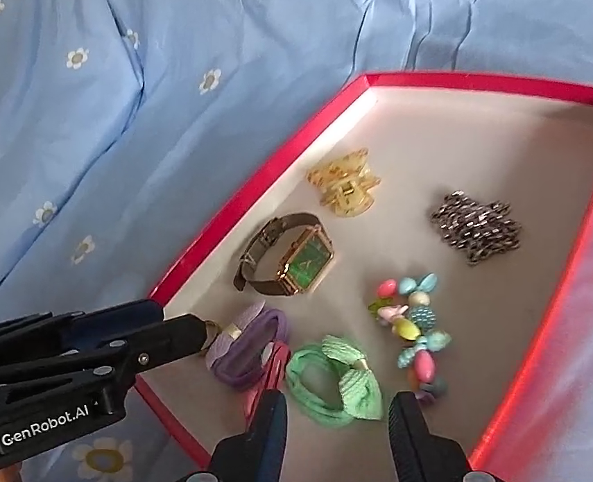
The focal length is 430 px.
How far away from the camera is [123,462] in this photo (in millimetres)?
212

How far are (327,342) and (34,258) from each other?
1.886 ft

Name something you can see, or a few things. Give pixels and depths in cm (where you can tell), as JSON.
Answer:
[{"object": "green hair tie", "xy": [336, 389]}, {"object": "red hair clip", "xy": [270, 372], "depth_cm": 19.7}]

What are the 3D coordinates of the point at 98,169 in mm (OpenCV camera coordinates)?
(-332, -126, 659)

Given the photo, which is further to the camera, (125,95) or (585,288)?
(125,95)

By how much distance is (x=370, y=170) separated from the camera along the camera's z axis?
28.0 cm

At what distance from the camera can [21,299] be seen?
0.502m

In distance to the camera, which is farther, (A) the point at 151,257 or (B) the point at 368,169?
(A) the point at 151,257

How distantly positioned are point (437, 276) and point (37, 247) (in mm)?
623

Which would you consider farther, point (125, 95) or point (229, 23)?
point (125, 95)

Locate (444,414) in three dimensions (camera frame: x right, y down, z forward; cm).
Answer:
(5.8, 6.7, 15.0)

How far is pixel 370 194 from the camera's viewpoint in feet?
0.875

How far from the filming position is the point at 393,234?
9.25 inches

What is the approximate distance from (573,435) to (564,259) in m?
0.085

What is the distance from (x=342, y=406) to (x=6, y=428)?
13.0cm

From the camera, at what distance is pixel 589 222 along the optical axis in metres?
0.145

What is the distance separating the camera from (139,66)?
746 mm

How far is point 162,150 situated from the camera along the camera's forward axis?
53.6 cm
